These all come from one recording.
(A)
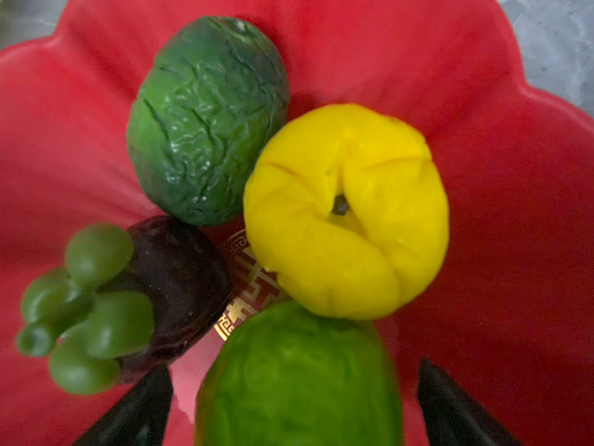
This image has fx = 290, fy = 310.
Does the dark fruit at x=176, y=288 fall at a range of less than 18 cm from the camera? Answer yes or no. Yes.
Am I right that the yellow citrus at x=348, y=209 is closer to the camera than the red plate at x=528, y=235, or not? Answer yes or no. Yes.
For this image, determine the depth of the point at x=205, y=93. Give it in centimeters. 8.6
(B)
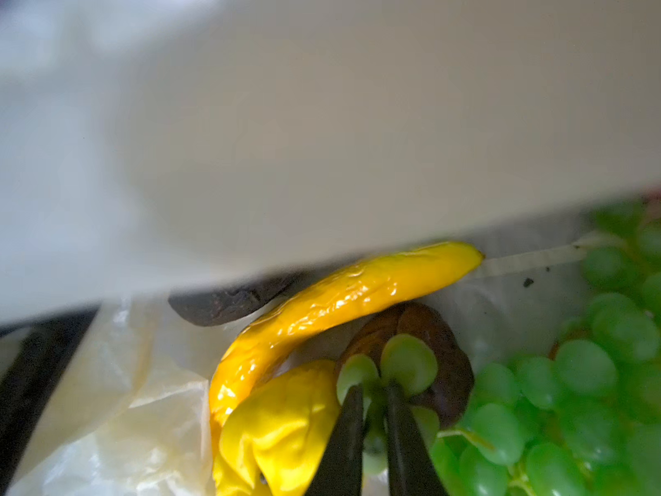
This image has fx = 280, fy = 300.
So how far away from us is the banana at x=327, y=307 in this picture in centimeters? 13.5
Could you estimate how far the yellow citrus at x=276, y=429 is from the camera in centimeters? 11.4
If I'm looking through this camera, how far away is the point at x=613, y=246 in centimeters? 10.8
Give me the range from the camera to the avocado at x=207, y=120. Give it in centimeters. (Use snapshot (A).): 8.8
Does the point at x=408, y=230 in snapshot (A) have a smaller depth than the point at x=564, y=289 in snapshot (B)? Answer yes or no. Yes.
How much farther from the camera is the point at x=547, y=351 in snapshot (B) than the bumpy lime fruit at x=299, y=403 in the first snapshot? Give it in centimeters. 5.1
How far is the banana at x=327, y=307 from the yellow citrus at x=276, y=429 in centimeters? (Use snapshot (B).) 4.9
